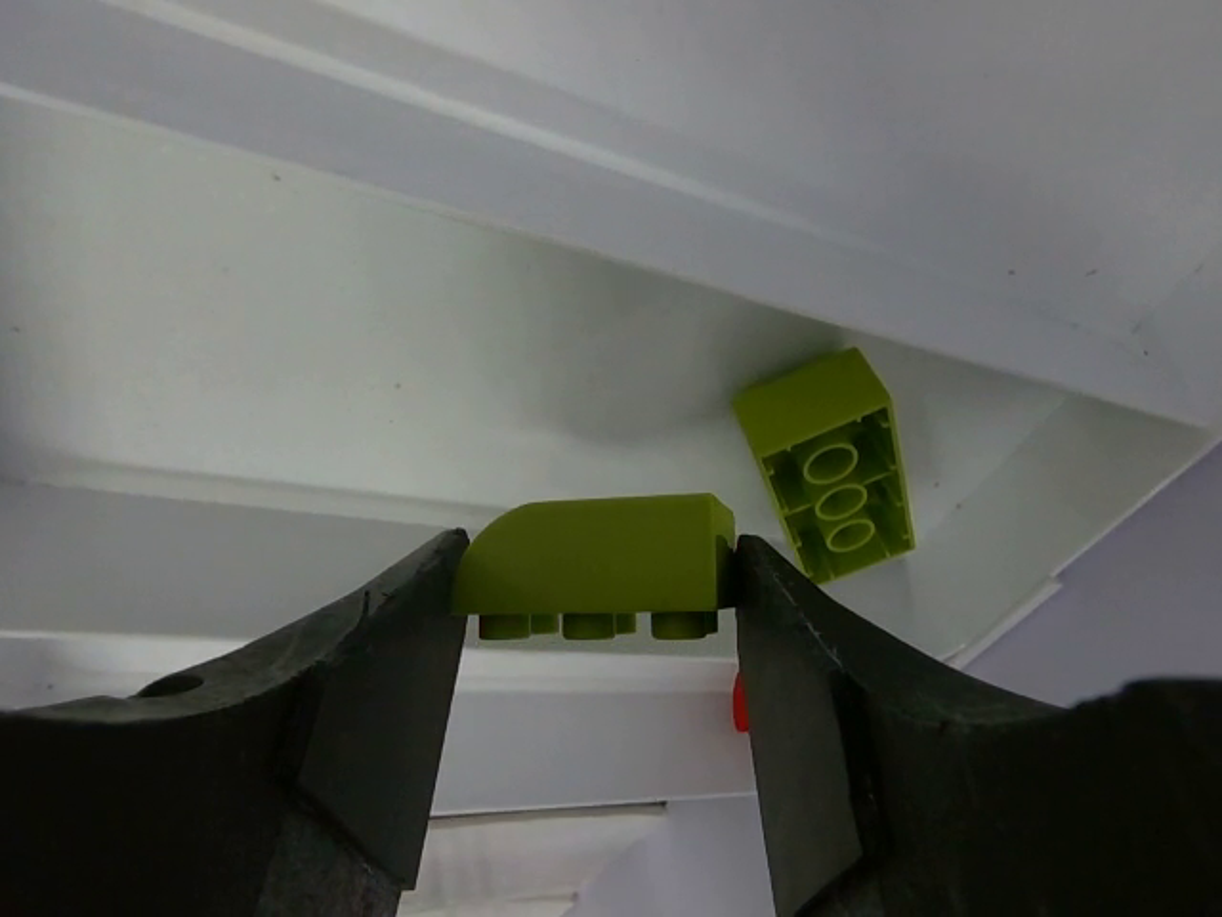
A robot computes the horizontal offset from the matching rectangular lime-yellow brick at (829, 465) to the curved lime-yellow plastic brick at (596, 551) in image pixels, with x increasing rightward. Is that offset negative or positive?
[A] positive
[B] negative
[B] negative

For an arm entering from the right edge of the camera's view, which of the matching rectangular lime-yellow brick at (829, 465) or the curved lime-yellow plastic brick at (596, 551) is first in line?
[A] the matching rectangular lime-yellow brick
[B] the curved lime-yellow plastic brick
[A] the matching rectangular lime-yellow brick

